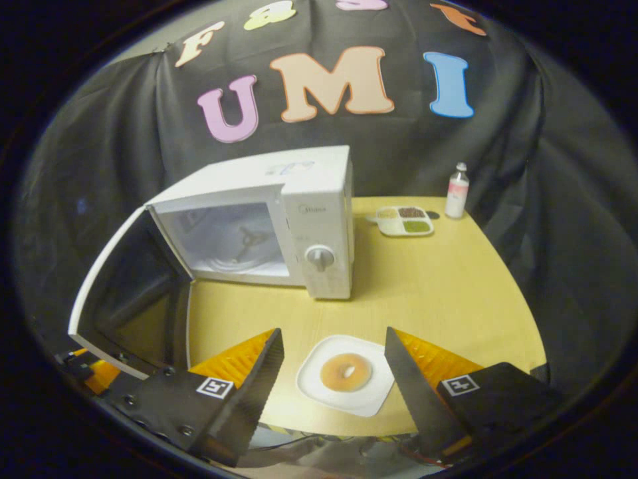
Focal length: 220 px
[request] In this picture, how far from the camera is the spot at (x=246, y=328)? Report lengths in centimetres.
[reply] 35.2 cm.
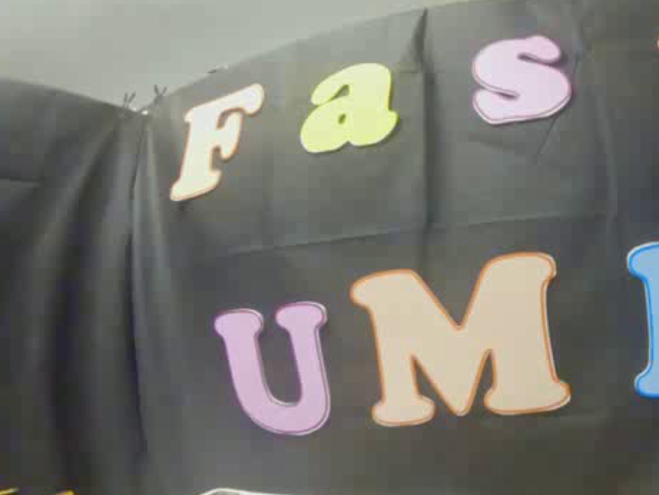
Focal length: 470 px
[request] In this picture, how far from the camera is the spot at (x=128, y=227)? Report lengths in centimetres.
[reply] 120.7 cm.
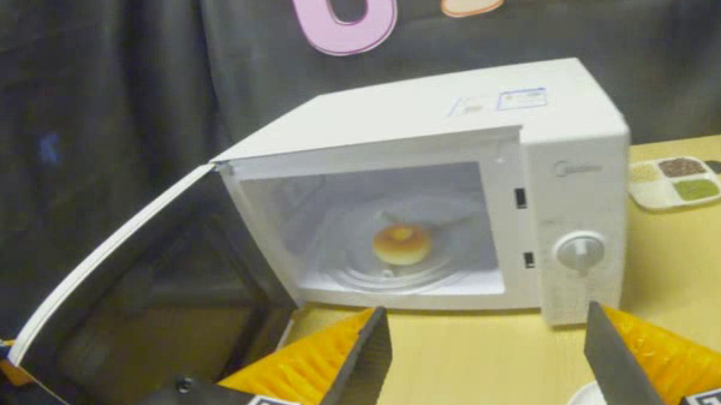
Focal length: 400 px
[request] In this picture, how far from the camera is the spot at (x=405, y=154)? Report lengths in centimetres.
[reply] 31.8 cm.
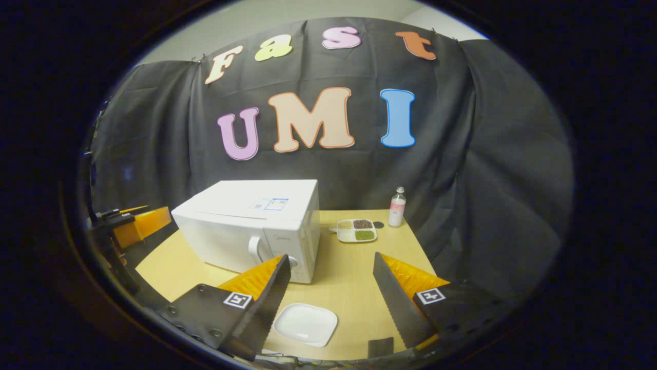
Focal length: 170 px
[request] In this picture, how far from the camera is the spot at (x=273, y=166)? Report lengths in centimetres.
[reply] 74.5 cm.
